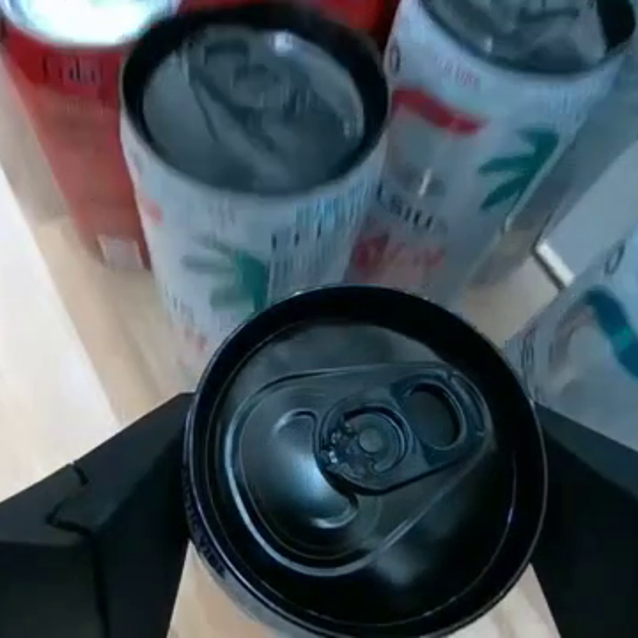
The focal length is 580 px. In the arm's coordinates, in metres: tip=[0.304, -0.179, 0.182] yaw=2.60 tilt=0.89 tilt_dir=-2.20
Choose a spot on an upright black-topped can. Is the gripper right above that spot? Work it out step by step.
Upright black-topped can: pixel (365, 465)
Where the gripper would land: (354, 420)
Gap right in the image ~ -0.001 m
Gap up in the image ~ -0.014 m
Image right, in the arm's axes = (cos(yaw), sin(yaw)) = (cos(2.60), sin(2.60)) = (-0.857, 0.516)
Image up, in the arm's axes = (-sin(yaw), cos(yaw)) = (-0.516, -0.857)
Move = gap right * image right + gap up * image up = -0.001 * (-0.857, 0.516) + (-0.014) * (-0.516, -0.857) = (0.008, 0.011) m
Goal = tip + move = (0.304, -0.179) + (0.008, 0.011) = (0.312, -0.168) m
Distance to move = sqrt(0.008**2 + 0.011**2) = 0.014 m
Lined up (within 0.02 m)? 0.014 < 0.02, so yes
